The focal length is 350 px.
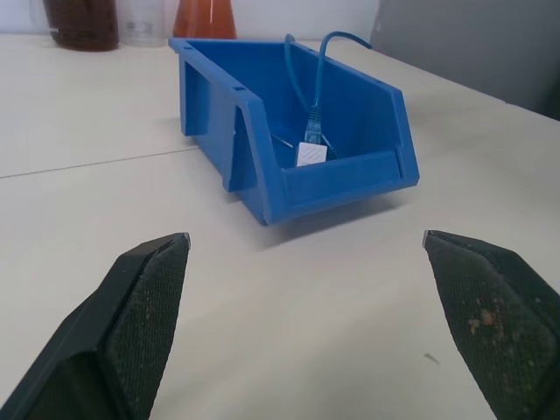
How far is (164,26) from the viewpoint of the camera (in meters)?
0.55

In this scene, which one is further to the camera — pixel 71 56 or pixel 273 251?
pixel 71 56

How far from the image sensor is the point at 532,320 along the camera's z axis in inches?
2.40

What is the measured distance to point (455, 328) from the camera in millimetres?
85

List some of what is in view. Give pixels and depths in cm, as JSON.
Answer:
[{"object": "white coupler", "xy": [310, 154], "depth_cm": 24.5}]

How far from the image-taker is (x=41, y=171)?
0.24m

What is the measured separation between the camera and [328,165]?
0.687ft

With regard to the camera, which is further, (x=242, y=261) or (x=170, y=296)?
(x=242, y=261)

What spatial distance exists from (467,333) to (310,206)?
0.13 m

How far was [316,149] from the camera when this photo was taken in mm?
244

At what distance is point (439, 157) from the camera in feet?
1.15

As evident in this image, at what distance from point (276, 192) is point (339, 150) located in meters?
0.12

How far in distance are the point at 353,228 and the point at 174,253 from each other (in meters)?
0.17

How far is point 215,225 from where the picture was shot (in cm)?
22.0

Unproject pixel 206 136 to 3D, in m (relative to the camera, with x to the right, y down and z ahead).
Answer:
(-0.058, -0.059, 0.271)

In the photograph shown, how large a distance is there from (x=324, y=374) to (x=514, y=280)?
102 millimetres

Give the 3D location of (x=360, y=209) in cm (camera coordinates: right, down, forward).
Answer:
(6.0, -0.1, 25.7)
